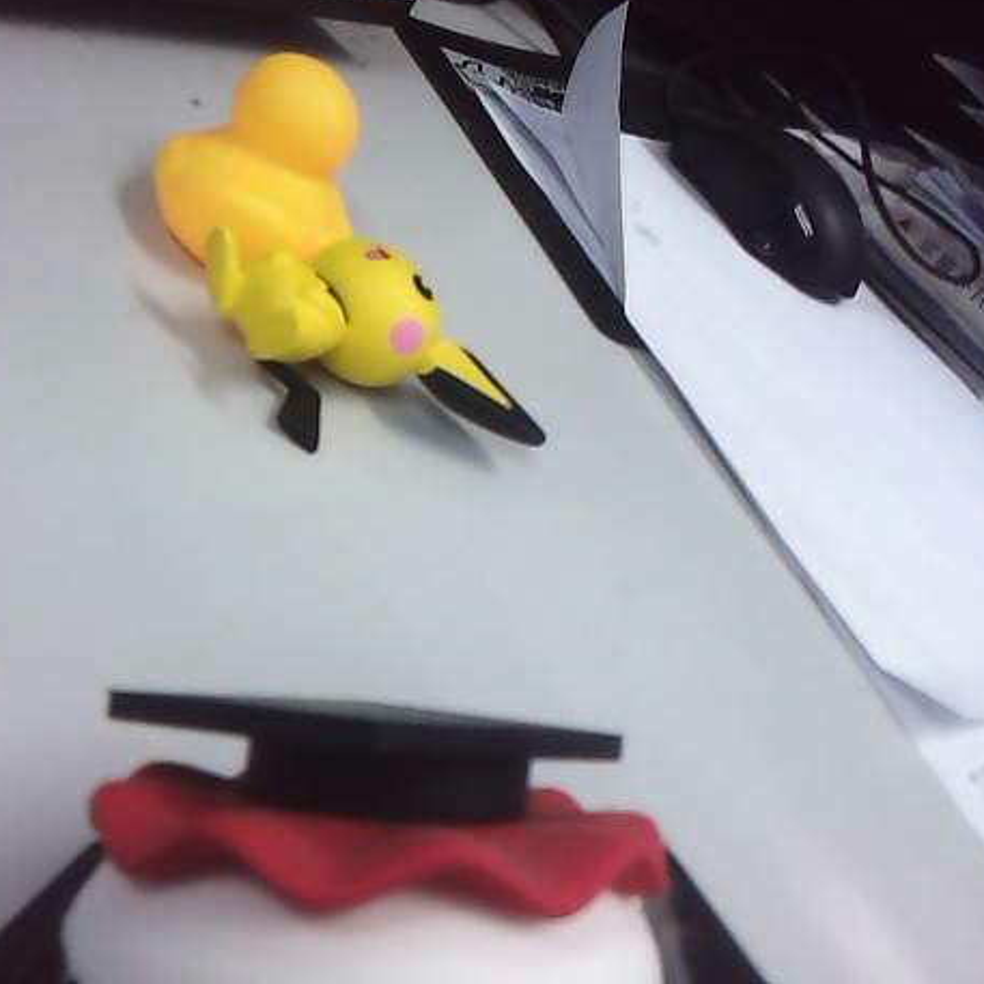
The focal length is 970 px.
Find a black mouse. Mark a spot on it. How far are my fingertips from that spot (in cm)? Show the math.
Where the fingertips would meet: pixel (379, 861), depth: about 9.5 cm
Black mouse: pixel (784, 203), depth: about 41.8 cm
Forward = object depth - fingertip depth = 41.8 - 9.5 = 32.3 cm
Right of the fingertips: about 14.1 cm
Down from the fingertips: about -15.2 cm
Straight-line distance = sqrt(forward^2 + right^2 + down^2) = sqrt(32.3^2 + 14.1^2 + (-15.2)^2) = 38.4 cm
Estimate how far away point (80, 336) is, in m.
0.181
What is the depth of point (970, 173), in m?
0.506
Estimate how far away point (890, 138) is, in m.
0.556
